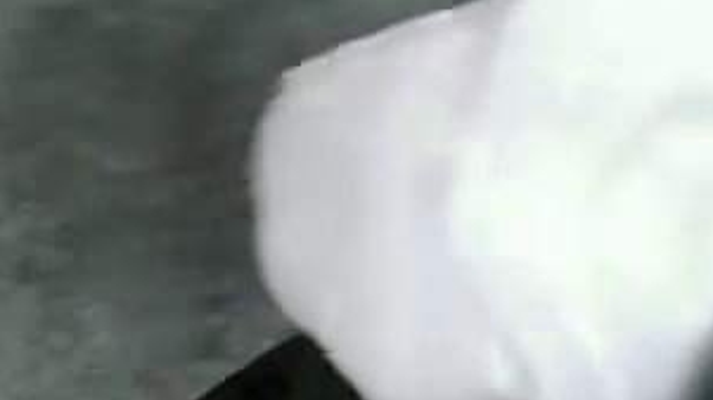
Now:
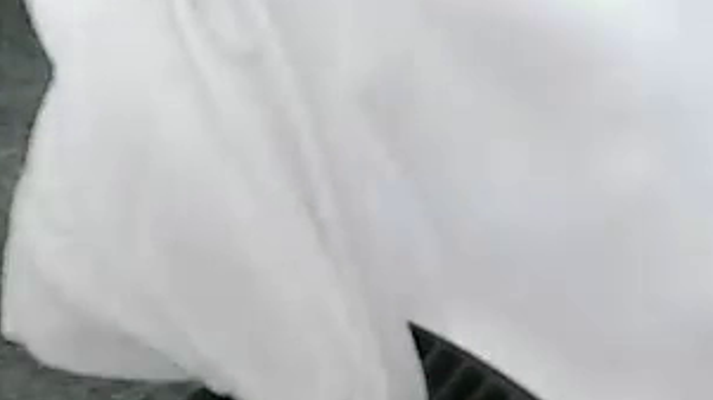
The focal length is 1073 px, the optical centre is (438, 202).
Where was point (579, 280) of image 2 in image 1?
out of view
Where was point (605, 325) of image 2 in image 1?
out of view
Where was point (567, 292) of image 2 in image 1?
out of view
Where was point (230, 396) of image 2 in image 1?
on the gripper
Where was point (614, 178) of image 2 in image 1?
out of view
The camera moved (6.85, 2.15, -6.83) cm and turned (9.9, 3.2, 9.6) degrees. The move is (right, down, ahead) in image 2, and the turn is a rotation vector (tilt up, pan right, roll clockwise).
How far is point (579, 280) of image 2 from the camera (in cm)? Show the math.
Same point in image 1: out of view, so can't triangulate
Depth ≈ 16.8 cm
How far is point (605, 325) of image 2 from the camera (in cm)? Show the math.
Same point in image 1: out of view, so can't triangulate
Depth ≈ 17.1 cm
